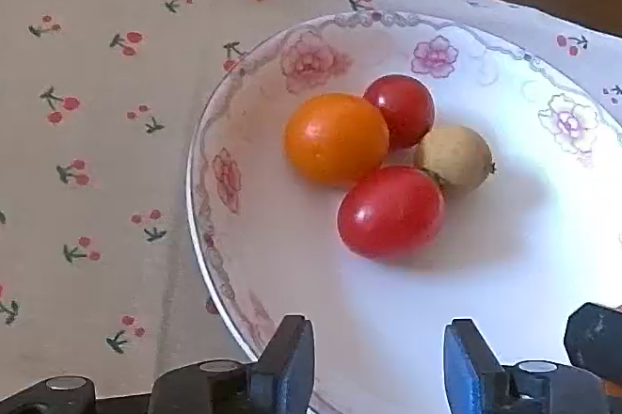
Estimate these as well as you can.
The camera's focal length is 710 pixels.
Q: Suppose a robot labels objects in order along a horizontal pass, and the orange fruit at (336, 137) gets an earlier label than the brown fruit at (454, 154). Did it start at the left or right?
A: left
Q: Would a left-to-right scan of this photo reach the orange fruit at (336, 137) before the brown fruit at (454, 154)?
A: yes
